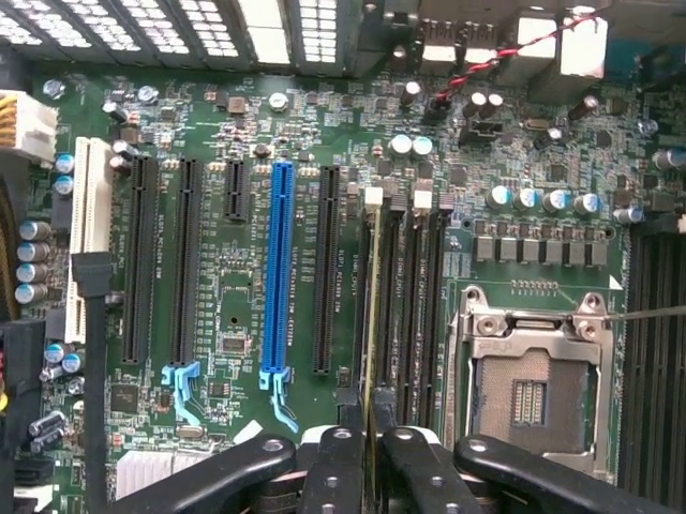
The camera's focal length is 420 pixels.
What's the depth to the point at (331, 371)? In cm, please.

19.0 centimetres.

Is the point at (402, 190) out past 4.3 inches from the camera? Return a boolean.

True

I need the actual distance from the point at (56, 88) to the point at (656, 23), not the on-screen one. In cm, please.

Roughly 25.6 centimetres.

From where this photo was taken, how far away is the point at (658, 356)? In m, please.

Estimated at 0.189 metres.

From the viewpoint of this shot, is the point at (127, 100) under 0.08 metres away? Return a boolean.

False

